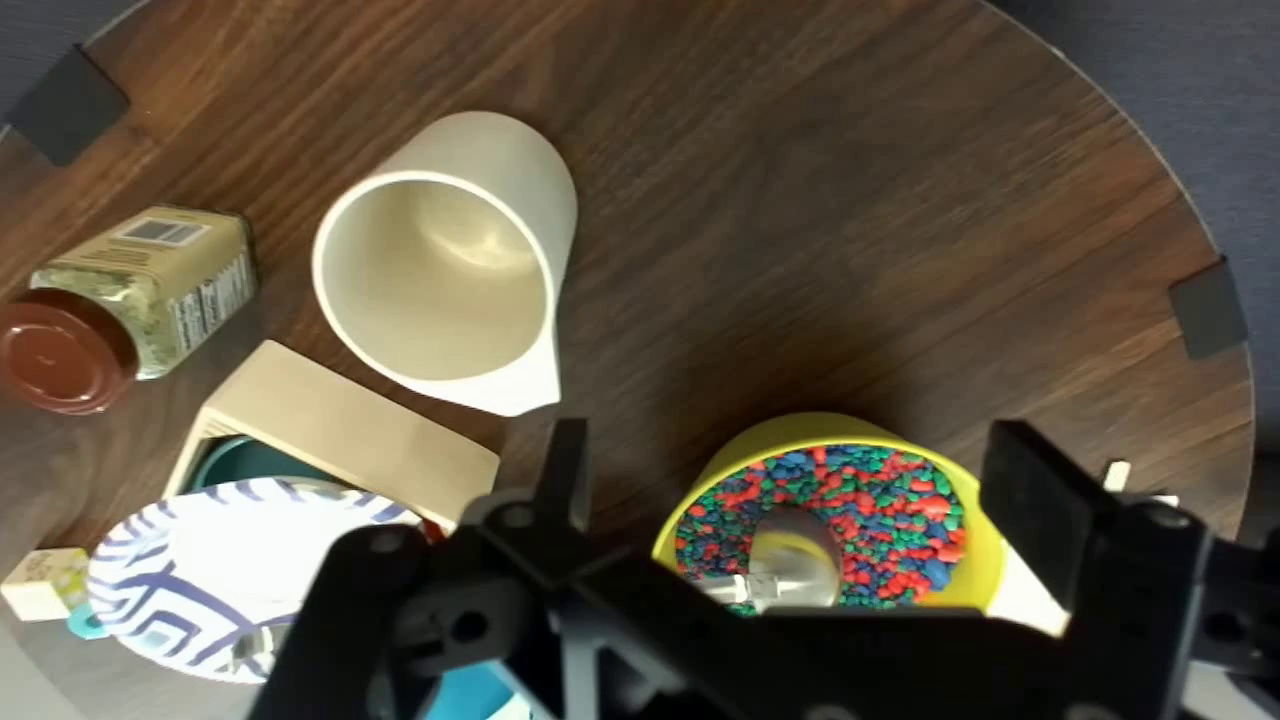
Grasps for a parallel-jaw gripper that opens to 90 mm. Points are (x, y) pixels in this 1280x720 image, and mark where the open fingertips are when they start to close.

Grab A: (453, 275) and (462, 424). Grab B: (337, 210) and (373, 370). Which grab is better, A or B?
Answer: A

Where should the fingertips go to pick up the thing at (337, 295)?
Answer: [[321, 213], [572, 224]]

